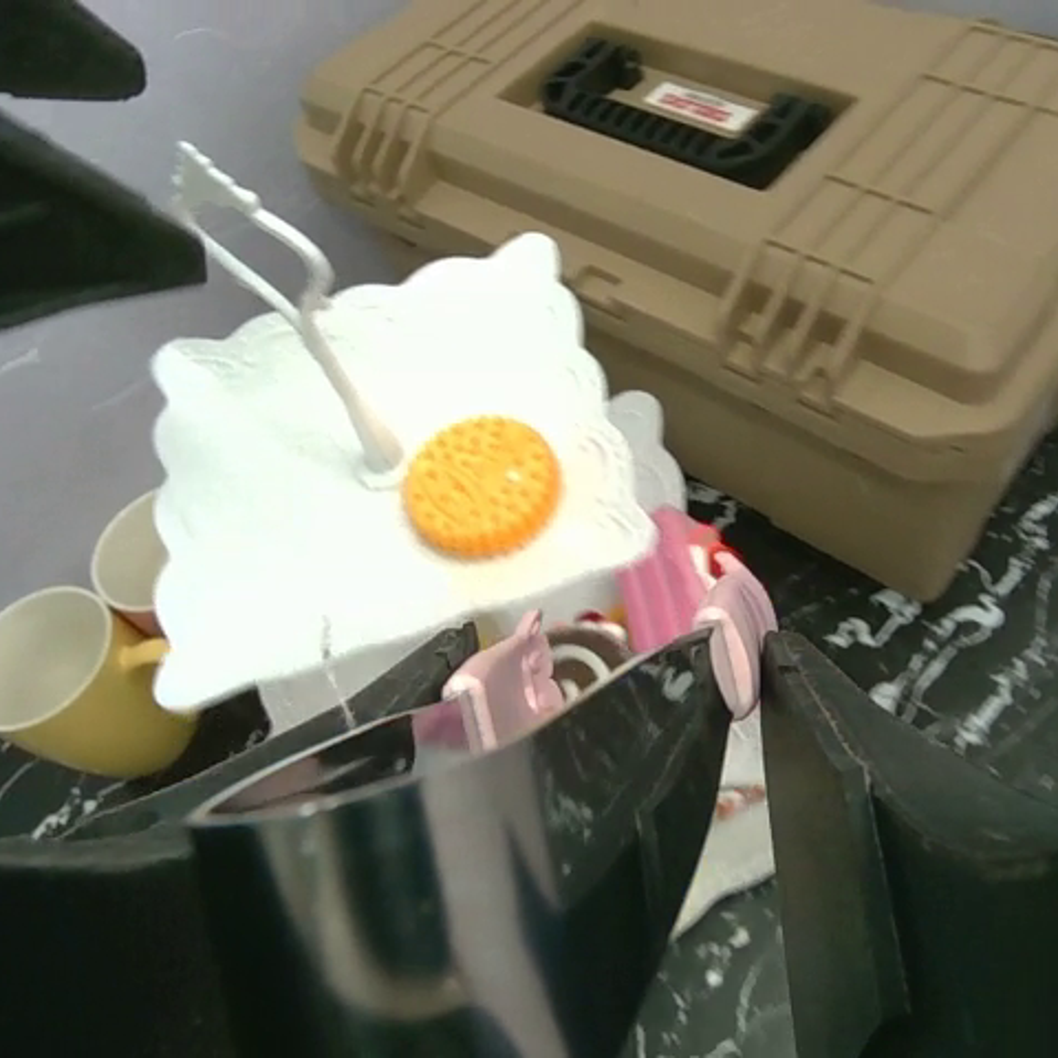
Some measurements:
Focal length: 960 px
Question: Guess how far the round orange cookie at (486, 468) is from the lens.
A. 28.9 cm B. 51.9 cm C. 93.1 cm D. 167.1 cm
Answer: A.

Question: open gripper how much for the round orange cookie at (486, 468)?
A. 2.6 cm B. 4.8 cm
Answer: B.

